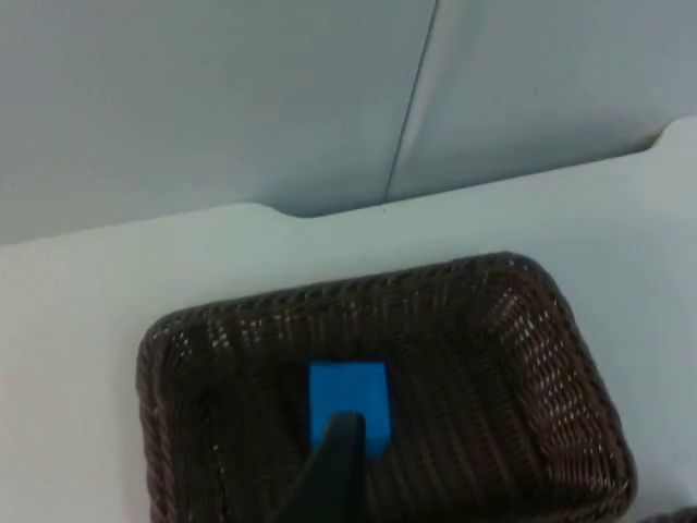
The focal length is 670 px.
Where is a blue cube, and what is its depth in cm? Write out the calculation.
Position in the image: (346, 398)
Edges: (309, 409), (389, 409)
Size in the image = 389 - 309 = 80 px
True size: about 5.0 cm
Distance from the camera = focal length * true size / size in the image = 670 * 5.0 / 80 = 41.9 cm
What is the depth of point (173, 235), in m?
0.539
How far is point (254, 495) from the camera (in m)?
0.439
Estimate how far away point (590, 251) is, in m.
0.578
